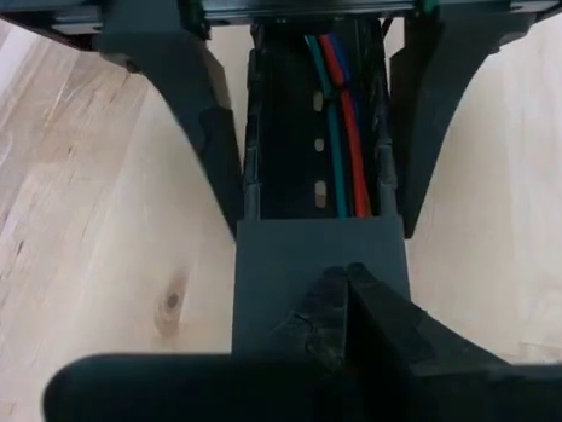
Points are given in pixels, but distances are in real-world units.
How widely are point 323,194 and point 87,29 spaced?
0.283 ft

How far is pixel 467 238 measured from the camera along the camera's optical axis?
0.149 m

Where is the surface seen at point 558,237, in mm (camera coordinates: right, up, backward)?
(109, -10, -146)

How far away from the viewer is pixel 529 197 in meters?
0.153

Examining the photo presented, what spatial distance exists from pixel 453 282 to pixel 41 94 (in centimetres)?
19.8

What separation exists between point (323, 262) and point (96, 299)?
0.295 feet

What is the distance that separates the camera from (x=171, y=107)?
0.121 metres

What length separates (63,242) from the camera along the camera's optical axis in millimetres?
158

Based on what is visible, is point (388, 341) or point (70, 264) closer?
point (388, 341)

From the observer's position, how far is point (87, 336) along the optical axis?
5.69 inches

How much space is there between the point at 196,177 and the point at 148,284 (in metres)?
0.047

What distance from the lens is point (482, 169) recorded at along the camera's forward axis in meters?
0.160

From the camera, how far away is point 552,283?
140 mm

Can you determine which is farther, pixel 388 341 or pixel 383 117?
pixel 383 117

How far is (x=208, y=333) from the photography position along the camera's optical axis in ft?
0.462

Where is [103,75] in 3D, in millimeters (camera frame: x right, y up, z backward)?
(-84, 64, -190)

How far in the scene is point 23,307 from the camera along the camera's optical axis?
0.150 metres

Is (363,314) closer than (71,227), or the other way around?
(363,314)

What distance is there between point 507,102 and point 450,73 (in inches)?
3.07

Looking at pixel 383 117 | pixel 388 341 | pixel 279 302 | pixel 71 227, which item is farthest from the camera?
pixel 71 227

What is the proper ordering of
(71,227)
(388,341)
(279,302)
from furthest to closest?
1. (71,227)
2. (279,302)
3. (388,341)

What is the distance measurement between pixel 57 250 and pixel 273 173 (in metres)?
0.091

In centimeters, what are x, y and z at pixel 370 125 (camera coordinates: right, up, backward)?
(3.2, 3.1, -13.9)
